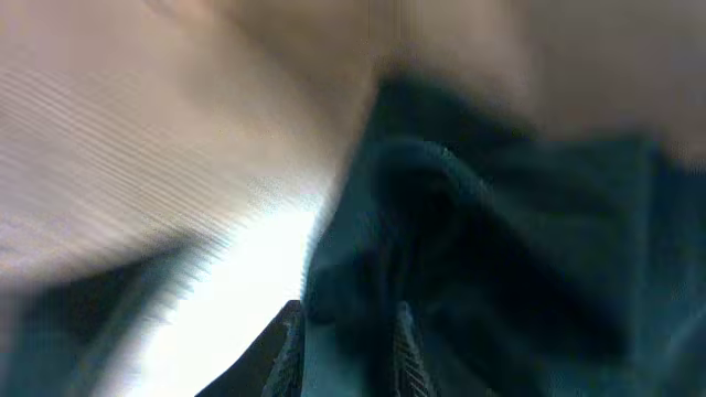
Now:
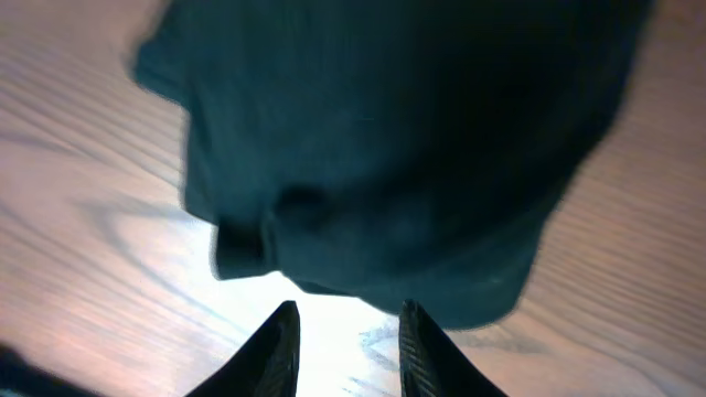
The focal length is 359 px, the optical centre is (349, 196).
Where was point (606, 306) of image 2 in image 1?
out of view
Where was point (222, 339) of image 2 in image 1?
out of view
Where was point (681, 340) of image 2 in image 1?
out of view
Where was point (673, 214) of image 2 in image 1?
out of view
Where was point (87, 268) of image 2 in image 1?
out of view
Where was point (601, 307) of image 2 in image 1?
out of view
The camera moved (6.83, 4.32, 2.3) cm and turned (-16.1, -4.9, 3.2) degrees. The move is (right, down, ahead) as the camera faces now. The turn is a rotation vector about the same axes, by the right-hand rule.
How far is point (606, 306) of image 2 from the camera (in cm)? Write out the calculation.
In image 1: out of view, so can't triangulate
Depth by eye ≈ 20.1 cm
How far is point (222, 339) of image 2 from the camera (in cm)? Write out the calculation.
In image 1: out of view, so can't triangulate
Depth by eye ≈ 25.4 cm
